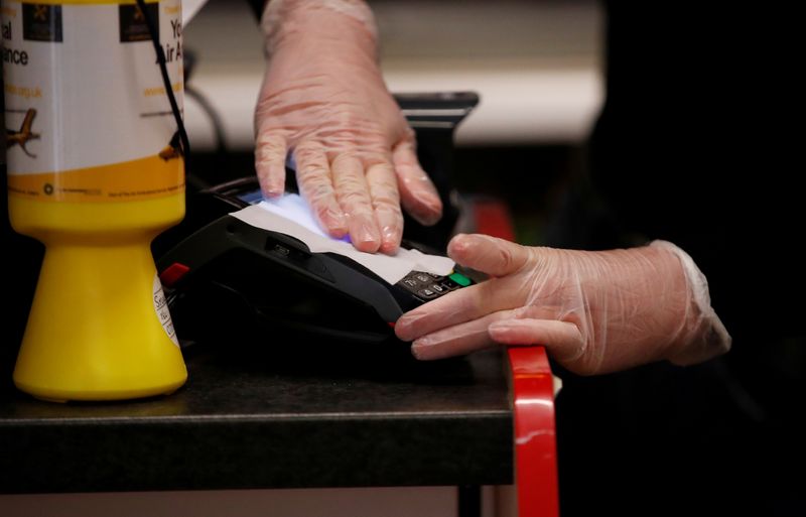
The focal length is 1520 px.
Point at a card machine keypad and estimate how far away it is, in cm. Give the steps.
Pixel: (432, 284)
Edge pixels: (397, 284), (472, 282)
Span in pixels = sqrt((472 - 397)^2 + (284 - 282)^2) = 75 px
True span ≈ 5.1 cm
Distance from the camera = focal length * true span / span in pixels = 1520 * 5.1 / 75 = 103.4 cm
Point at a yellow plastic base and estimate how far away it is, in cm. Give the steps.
Pixel: (96, 311)
Edge pixels: (96, 209), (100, 398)
Span in pixels = sqrt((100 - 96)^2 + (398 - 209)^2) = 189 px
True span ≈ 11.9 cm
Distance from the camera = focal length * true span / span in pixels = 1520 * 11.9 / 189 = 95.7 cm
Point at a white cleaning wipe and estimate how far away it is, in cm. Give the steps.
Pixel: (319, 242)
Edge pixels: (235, 212), (446, 274)
Span in pixels = sqrt((446 - 235)^2 + (274 - 212)^2) = 220 px
True span ≈ 15.2 cm
Distance from the camera = focal length * true span / span in pixels = 1520 * 15.2 / 220 = 105.0 cm
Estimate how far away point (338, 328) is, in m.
1.03
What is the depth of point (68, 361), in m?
0.95
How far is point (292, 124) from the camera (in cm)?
123.1
